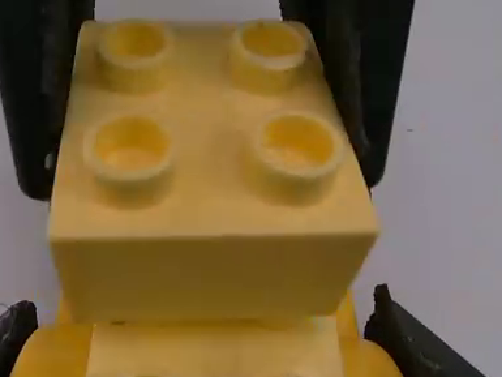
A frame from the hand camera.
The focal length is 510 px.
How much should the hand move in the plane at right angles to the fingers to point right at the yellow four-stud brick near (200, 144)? Move 0.1 cm right and 4.8 cm up to align with the yellow four-stud brick near (200, 144).
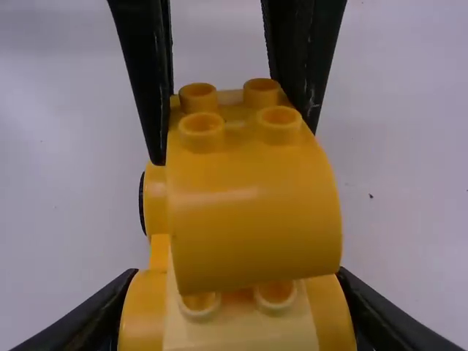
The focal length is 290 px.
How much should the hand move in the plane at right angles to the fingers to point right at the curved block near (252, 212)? Move 0.3 cm right and 4.4 cm up to align with the curved block near (252, 212).
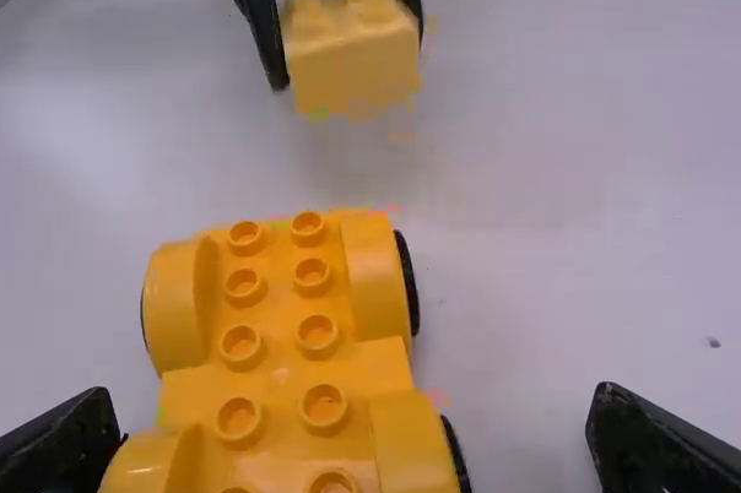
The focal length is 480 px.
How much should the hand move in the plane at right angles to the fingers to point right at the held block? Move 0.1 cm left and 6.2 cm up to align with the held block.
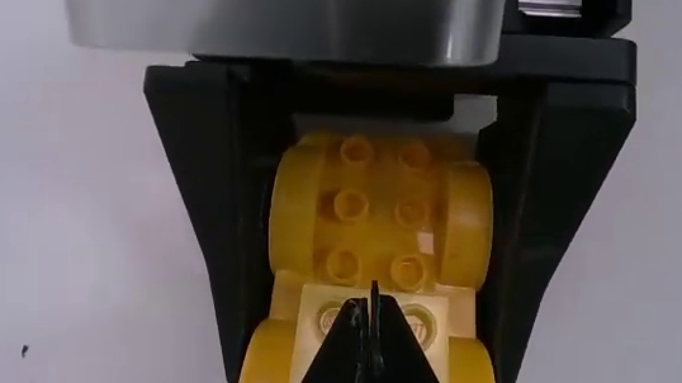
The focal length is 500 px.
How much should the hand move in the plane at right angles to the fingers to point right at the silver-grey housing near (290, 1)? Move 0.8 cm left and 6.4 cm up to align with the silver-grey housing near (290, 1).
